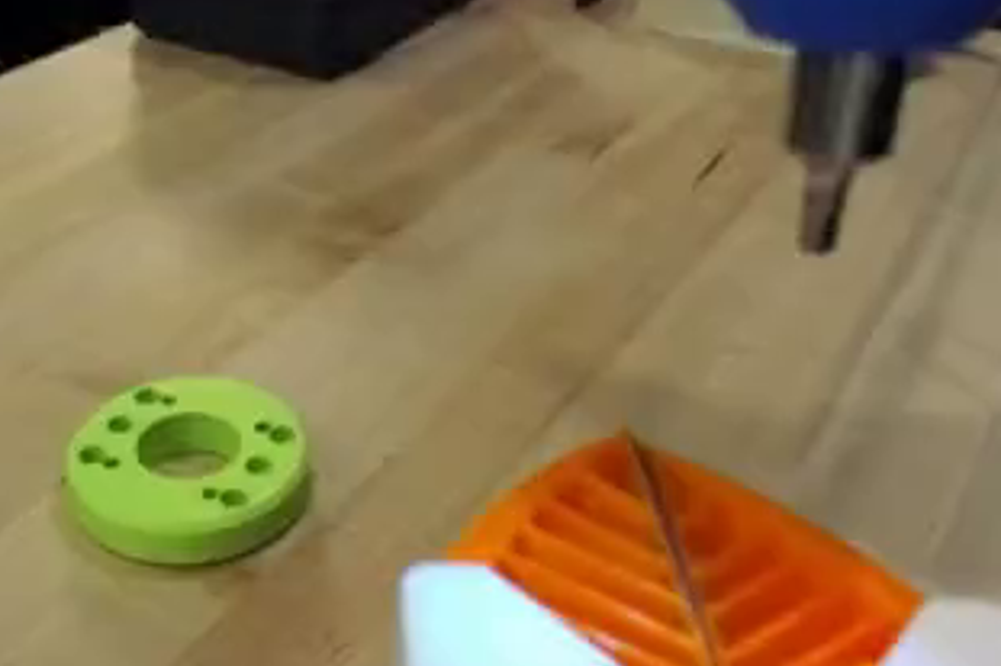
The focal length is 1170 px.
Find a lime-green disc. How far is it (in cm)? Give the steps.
Location: (188, 452)
Endpoints: (65, 471), (307, 471)
Apparent size = 307 - 65 = 242 px
Real size: about 8.5 cm
Depth = focal length * real size / apparent size = 1170 * 8.5 / 242 = 41.1 cm
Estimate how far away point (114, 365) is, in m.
0.500
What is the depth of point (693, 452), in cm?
46.0
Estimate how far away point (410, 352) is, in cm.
51.1
